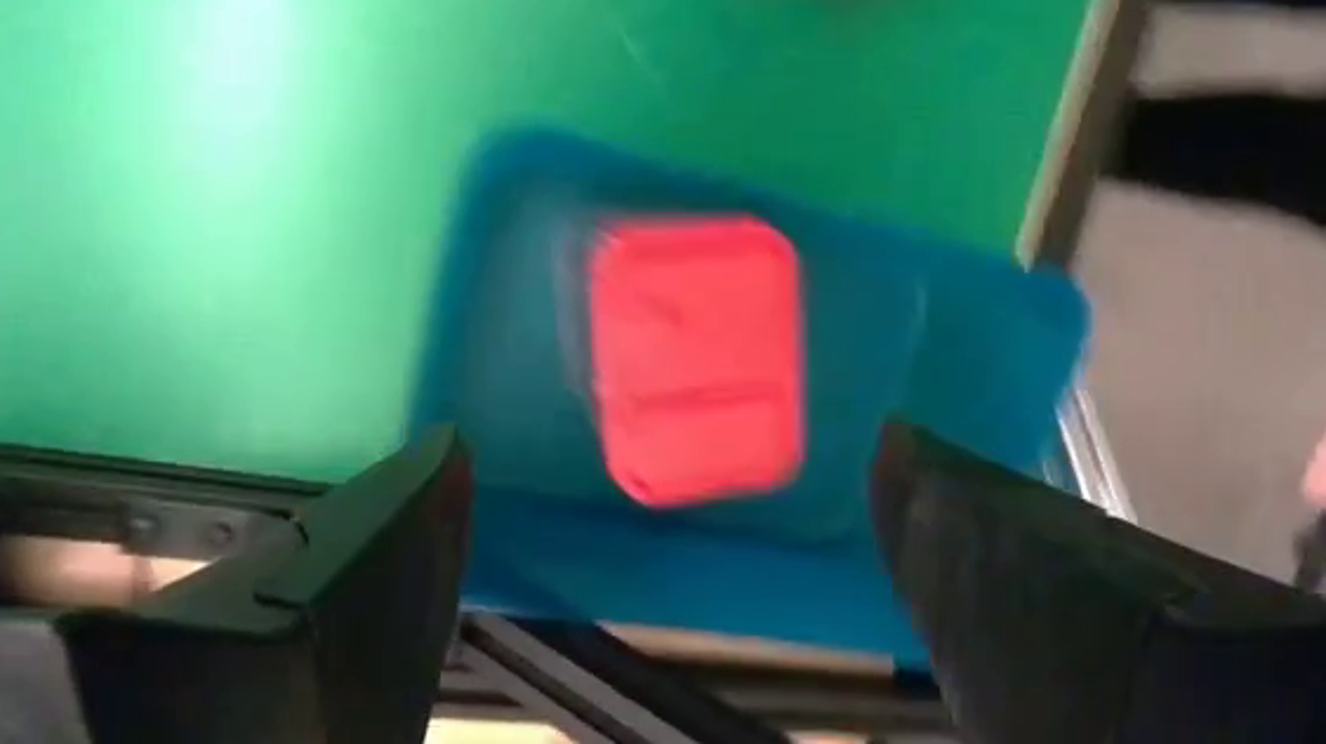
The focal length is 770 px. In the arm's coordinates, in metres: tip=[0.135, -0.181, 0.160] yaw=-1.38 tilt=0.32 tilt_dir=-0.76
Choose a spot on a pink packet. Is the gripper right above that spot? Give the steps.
Pink packet: at (695, 356)
Spot straight below the gripper: (510, 311)
Error right in the picture: about 0.032 m
Error up in the picture: about 0.000 m
Picture right, in the arm's axes = (cos(yaw), sin(yaw)) = (cos(-1.38), sin(-1.38)) = (0.190, -0.982)
Picture up, in the arm's axes = (-sin(yaw), cos(yaw)) = (0.982, 0.190)
Move = error right * picture right + error up * picture up = 0.032 * (0.190, -0.982) + 0.000 * (0.982, 0.190) = (0.006, -0.031) m
Goal = tip + move = (0.135, -0.181) + (0.006, -0.031) = (0.141, -0.212) m
Distance to move = sqrt(0.006^2 + (-0.031)^2) = 0.032 m
Lined up (within 0.02 m)? 0.032 >= 0.02, so no
